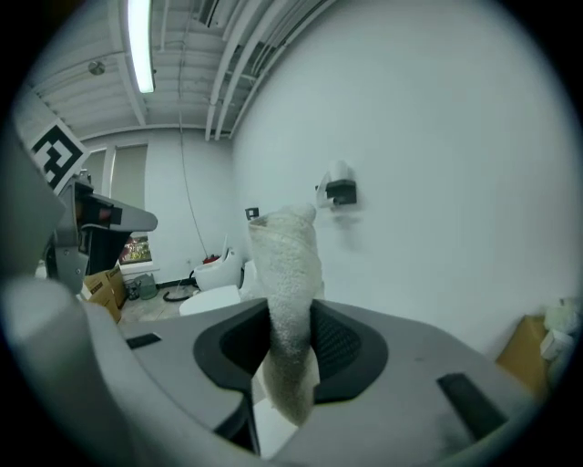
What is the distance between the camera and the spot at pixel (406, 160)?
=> Approx. 0.39 metres
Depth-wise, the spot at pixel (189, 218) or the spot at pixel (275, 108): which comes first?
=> The spot at pixel (275, 108)
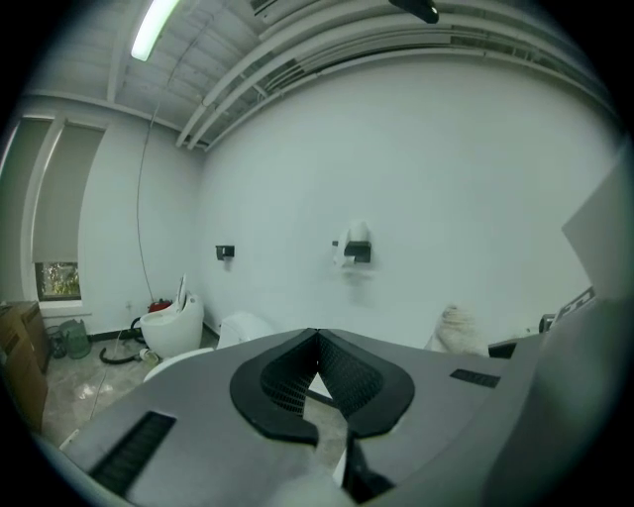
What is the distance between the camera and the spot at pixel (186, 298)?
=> Approx. 1.18 metres
